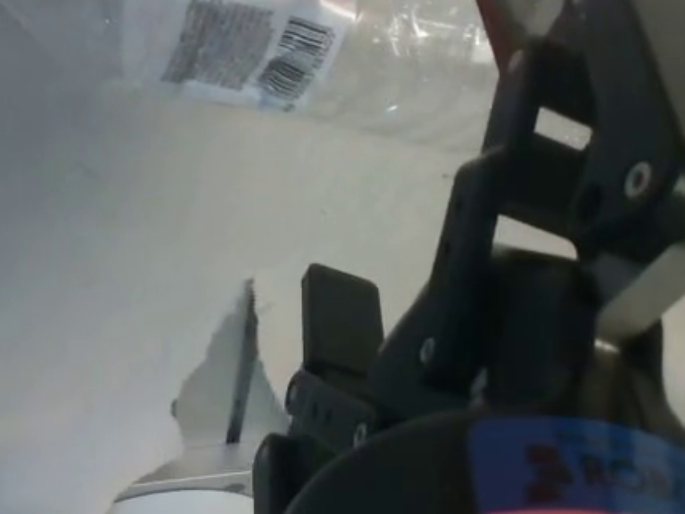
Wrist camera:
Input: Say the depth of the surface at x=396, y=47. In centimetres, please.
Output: 27.8 cm.
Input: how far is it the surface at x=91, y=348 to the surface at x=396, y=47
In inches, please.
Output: 10.0 in.
